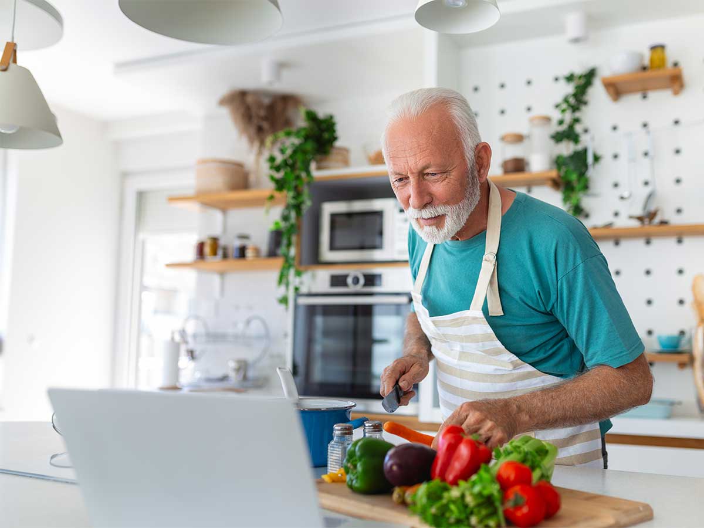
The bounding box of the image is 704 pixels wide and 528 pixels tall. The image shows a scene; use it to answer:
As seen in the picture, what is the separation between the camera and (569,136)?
3.03 metres

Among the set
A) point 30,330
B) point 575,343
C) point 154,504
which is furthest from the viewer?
point 30,330

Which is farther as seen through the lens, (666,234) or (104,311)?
(104,311)

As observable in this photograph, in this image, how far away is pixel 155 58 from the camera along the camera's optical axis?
12.3ft

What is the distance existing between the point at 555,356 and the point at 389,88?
105 inches

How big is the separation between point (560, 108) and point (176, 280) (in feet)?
9.64

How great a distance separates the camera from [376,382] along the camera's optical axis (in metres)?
3.16

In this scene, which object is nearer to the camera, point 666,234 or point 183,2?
point 183,2

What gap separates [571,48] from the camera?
3164 millimetres

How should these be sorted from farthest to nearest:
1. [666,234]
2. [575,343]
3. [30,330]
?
1. [30,330]
2. [666,234]
3. [575,343]

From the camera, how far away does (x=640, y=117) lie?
3029 millimetres

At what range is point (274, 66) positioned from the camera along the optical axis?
140 inches

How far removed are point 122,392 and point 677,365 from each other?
2.67 meters

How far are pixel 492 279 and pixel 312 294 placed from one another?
1.89m

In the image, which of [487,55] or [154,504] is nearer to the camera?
[154,504]

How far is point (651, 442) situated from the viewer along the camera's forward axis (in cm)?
263

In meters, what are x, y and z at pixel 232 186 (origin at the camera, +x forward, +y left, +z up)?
(3.94, 0.68, 0.44)

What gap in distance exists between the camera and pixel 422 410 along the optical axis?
2.97 meters

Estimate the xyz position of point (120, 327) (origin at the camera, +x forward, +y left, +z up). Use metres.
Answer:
(4.95, 1.65, -0.45)

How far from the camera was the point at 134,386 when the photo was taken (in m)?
4.85

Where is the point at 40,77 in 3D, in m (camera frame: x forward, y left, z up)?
(4.04, 1.81, 1.08)

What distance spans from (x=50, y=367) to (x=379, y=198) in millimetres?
2492

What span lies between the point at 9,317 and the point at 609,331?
3.84 meters
